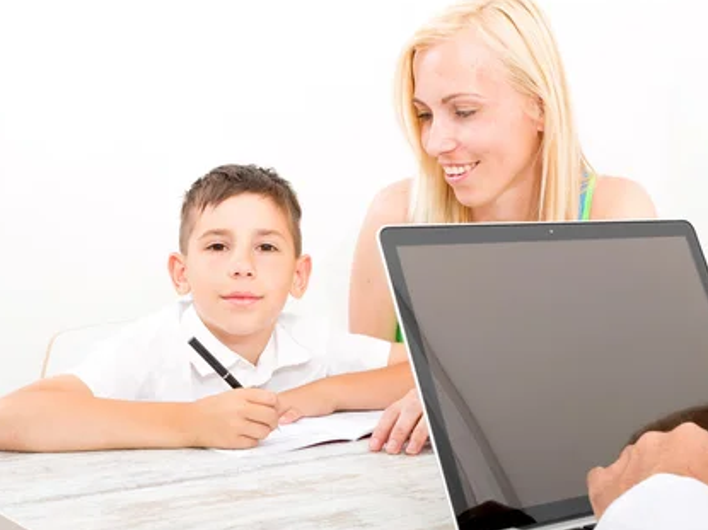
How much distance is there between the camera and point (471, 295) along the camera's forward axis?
2.49ft

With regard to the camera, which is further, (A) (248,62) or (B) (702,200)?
(B) (702,200)

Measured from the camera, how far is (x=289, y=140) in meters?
2.29

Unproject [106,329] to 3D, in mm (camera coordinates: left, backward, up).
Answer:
(361, -1524, -94)

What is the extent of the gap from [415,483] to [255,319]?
515 millimetres

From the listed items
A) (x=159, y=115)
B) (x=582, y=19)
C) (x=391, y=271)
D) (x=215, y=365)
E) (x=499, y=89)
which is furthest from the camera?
(x=582, y=19)

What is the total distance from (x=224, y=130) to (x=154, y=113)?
0.53 feet

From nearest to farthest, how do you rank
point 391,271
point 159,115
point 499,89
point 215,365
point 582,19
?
point 391,271, point 215,365, point 499,89, point 159,115, point 582,19

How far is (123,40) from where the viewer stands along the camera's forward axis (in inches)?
80.7

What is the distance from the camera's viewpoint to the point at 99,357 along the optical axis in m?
1.24

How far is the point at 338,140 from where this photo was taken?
2371mm

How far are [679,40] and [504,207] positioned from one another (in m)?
1.52

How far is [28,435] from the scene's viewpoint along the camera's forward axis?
0.96 m

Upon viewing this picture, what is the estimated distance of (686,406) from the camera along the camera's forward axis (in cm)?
80

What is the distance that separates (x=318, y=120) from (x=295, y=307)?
16.9 inches

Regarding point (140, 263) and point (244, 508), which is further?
point (140, 263)

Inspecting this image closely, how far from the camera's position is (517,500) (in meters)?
0.68

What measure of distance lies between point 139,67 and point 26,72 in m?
0.23

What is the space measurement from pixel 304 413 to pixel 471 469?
0.49 m

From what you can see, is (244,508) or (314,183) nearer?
(244,508)

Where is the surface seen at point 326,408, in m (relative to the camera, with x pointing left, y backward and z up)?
(0.03, -1.17, -0.16)

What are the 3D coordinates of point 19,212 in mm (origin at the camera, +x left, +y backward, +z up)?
(629, -1962, 100)

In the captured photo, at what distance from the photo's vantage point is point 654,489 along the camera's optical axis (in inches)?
21.6
